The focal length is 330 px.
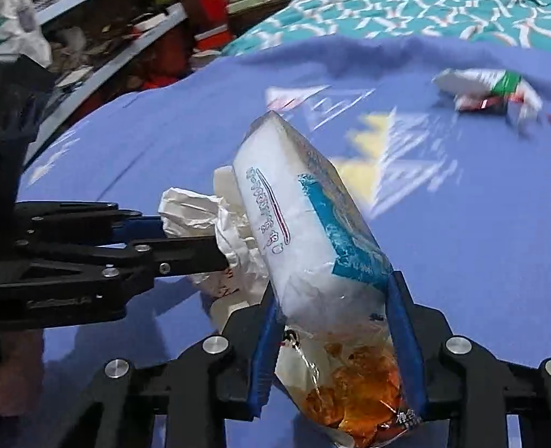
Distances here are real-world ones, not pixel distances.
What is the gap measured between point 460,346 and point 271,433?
0.373 feet

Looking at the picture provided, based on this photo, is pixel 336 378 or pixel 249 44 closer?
pixel 336 378

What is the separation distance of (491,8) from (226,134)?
665 mm

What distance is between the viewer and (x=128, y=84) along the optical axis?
149.7 centimetres

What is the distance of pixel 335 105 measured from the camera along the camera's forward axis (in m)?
0.34

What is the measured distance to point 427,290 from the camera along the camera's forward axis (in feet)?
0.54

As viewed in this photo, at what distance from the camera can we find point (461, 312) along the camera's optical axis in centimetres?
15.0

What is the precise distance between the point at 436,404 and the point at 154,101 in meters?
0.61

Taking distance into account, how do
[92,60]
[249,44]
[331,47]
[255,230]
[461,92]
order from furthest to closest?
[92,60] > [249,44] > [331,47] > [461,92] > [255,230]

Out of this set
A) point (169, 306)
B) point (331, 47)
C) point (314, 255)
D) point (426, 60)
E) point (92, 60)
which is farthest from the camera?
point (92, 60)

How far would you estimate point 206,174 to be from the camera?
0.32m

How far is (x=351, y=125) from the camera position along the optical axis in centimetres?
30.4

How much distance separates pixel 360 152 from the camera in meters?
0.27

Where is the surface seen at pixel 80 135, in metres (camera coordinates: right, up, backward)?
(-0.404, 0.168, -0.578)

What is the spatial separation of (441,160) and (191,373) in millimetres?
236

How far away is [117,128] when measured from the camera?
512 millimetres

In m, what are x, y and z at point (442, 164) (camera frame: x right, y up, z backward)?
(0.126, 0.045, -0.229)

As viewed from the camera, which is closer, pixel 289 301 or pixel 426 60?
pixel 289 301

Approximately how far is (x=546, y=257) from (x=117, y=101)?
797 millimetres

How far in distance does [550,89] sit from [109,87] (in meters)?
1.61

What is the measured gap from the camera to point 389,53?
0.36 m

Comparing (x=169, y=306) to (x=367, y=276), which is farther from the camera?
(x=169, y=306)

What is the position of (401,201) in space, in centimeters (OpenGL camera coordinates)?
(8.6, 1.5, -21.6)
